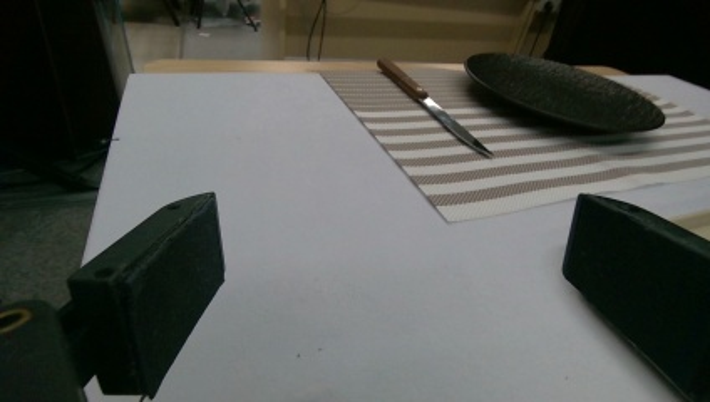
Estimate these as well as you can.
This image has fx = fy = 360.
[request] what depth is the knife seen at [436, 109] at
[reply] 343 millimeters
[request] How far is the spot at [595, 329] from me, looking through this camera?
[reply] 174 millimeters
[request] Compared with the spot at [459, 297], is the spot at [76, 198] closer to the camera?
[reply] No
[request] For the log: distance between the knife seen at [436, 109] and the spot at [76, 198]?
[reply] 1248 millimeters
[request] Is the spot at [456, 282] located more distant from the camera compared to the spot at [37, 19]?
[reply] No
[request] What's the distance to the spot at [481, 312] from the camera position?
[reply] 173 millimeters
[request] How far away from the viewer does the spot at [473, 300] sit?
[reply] 178 millimeters
